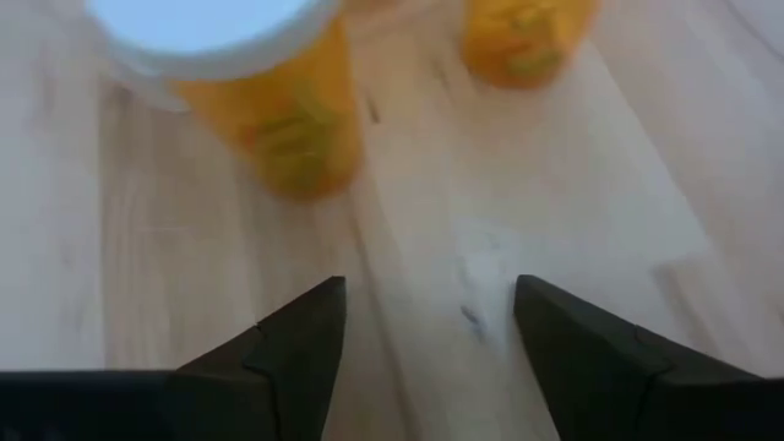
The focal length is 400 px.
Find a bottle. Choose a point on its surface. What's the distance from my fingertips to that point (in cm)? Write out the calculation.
Where the fingertips would meet: at (431, 289), depth: about 10.9 cm
Bottle: at (518, 41), depth: about 12.1 cm
Forward = object depth - fingertip depth = 12.1 - 10.9 = 1.2 cm
Right of the fingertips: about 2.8 cm
Down from the fingertips: about -7.4 cm
Total distance = sqrt(forward^2 + right^2 + down^2) = sqrt(1.2^2 + 2.8^2 + (-7.4)^2) = 8.0 cm
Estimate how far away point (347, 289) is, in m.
0.11
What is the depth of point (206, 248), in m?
0.11
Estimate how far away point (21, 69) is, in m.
0.13
